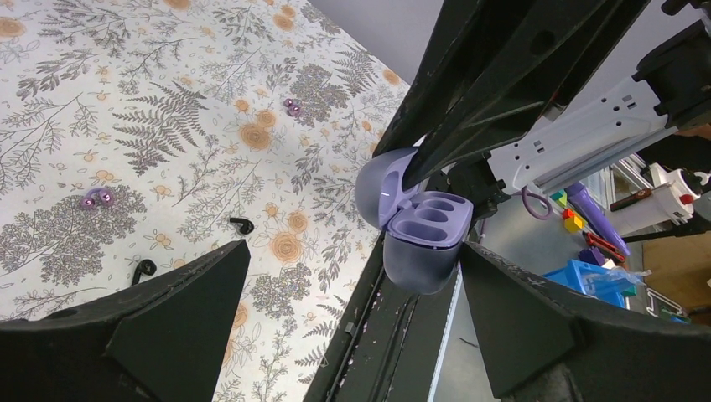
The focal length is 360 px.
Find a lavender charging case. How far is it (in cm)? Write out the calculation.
Position in the image: (422, 219)
Endpoints: (361, 171), (455, 266)
Span in the image = √((455 - 361)² + (266 - 171)²) = 134 px
Real span ≈ 4.9 cm
Distance = focal length × real span / span in the image = 360 × 4.9 / 134 = 13.2 cm
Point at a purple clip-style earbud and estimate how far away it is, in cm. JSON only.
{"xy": [100, 193], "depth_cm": 37.9}
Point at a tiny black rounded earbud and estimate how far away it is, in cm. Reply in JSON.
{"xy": [147, 268], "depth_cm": 37.2}
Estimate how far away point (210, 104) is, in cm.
50.7
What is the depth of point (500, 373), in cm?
10.7
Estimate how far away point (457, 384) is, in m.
0.50
